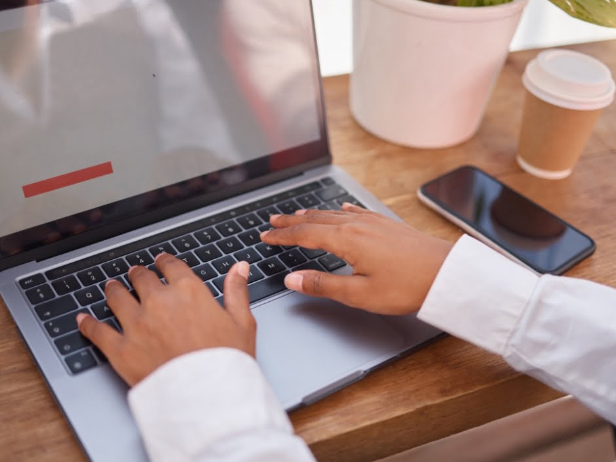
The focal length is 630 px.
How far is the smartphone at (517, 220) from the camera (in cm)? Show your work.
Edges: (434, 178), (578, 264)
Actual size across the line of sight ~ 19.2 cm
Size in pixels = sqrt((578 - 434)**2 + (264 - 178)**2) = 168 px
Depth = focal length * actual size / size in pixels = 630 * 19.2 / 168 = 72.0 cm
